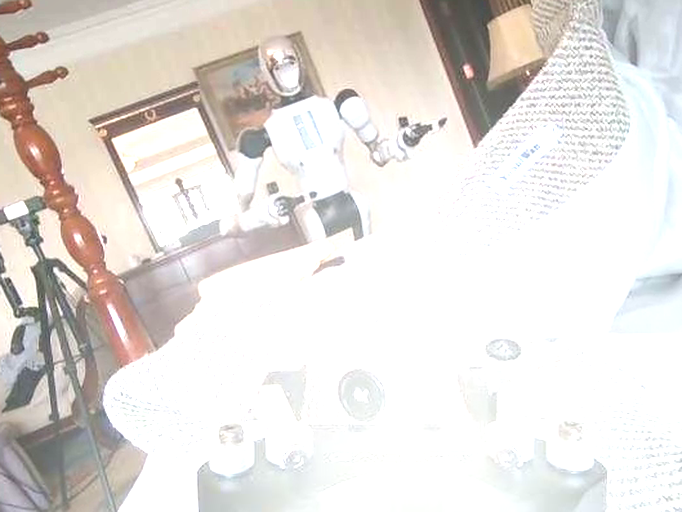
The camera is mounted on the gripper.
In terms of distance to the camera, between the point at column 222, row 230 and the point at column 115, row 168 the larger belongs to the point at column 115, row 168.
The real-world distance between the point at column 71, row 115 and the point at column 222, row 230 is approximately 2.04 meters.
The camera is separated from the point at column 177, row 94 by 3.48 meters.
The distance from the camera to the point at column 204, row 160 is 3.54 meters.
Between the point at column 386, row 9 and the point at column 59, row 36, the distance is 2.25 meters.
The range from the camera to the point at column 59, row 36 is 3.37 meters.
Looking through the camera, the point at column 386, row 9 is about 3.80 meters away.
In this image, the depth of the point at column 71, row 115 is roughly 3.41 meters.
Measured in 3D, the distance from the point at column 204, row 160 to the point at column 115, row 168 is 0.58 meters.
